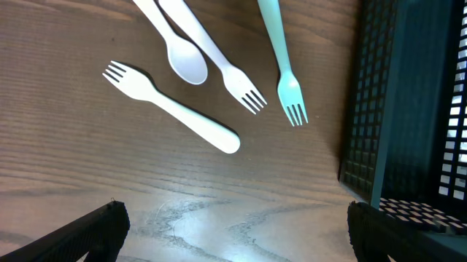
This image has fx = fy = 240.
Relative to my fingers, the loose spoon at pixel (x=186, y=61) is on my left.
Relative to my fingers, the short white fork at pixel (x=171, y=106) is on my left.
The axial distance from the jaws to the short white fork at pixel (x=171, y=106) is 16.4 centimetres.
